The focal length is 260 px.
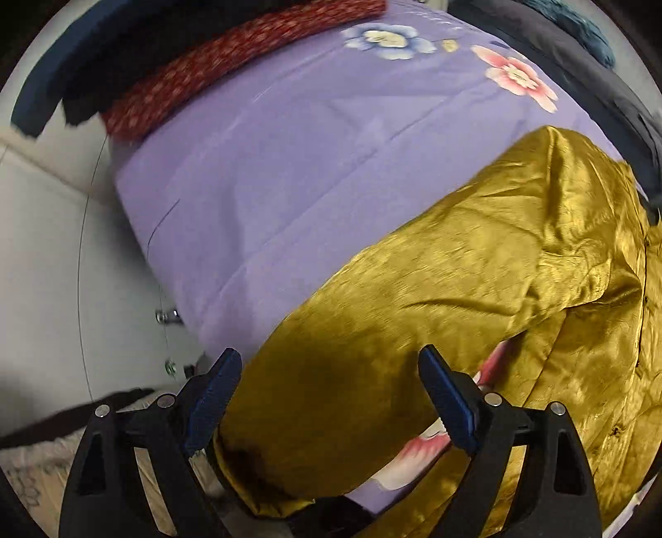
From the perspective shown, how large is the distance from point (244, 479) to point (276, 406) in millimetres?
90

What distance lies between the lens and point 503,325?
130 millimetres

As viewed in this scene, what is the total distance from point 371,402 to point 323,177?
167mm

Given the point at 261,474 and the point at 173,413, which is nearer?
the point at 173,413

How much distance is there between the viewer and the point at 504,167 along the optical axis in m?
0.15

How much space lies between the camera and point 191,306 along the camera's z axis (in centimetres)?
18.6

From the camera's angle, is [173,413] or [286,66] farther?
[286,66]

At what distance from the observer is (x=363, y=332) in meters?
0.14

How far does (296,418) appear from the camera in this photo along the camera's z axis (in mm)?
148

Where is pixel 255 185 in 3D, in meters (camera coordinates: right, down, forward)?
(-0.063, -0.078, 0.198)

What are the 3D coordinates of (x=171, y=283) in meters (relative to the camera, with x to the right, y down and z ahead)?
(-0.145, 0.005, 0.197)

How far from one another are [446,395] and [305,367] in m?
0.09

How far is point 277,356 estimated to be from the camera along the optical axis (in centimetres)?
15.5

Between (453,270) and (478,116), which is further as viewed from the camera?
(478,116)

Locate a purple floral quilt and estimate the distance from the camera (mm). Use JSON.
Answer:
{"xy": [265, 174], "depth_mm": 199}

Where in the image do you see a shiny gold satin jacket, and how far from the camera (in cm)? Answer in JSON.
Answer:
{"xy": [475, 265], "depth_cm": 13.7}

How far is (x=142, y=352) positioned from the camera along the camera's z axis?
50.0 centimetres

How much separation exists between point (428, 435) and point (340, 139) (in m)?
0.25

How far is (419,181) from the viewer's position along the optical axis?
0.18 metres
